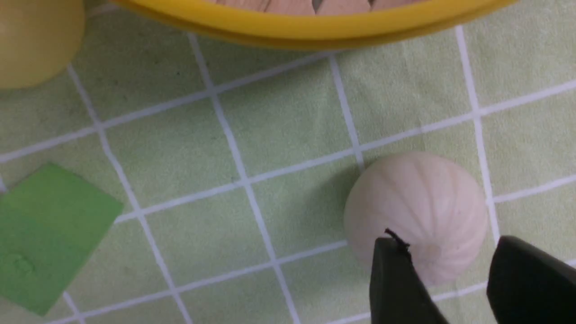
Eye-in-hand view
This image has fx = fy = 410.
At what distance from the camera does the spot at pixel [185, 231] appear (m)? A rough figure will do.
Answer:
Around 0.18 m.
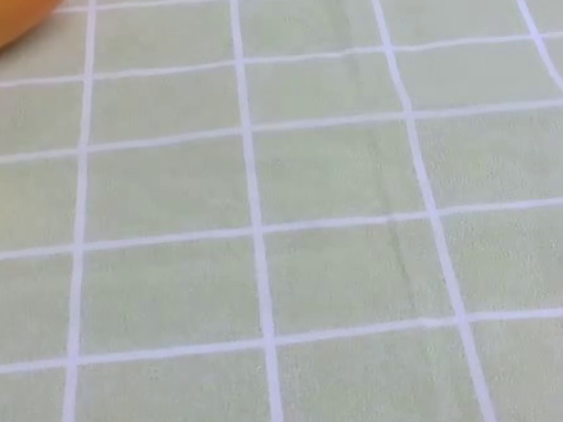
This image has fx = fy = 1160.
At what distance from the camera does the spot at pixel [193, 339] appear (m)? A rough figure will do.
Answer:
Around 0.28 m.
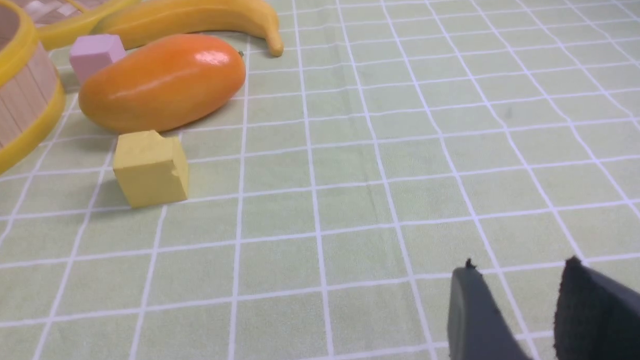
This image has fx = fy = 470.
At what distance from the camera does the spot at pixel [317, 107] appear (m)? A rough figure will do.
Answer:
Around 0.38 m.
